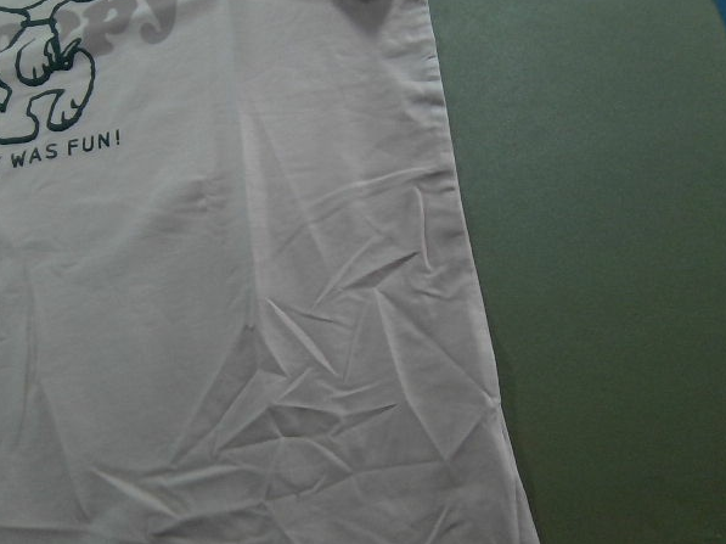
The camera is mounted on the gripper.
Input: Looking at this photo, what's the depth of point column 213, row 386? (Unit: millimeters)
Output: Around 274 millimeters.
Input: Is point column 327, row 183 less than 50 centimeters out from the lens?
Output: Yes.
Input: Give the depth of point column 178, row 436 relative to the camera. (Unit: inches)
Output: I'd estimate 10.6 inches.
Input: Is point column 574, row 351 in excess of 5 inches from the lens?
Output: Yes.
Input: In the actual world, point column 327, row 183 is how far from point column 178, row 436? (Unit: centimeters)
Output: Estimated: 14.7 centimeters.
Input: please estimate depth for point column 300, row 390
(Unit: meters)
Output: About 0.270 meters from the camera.
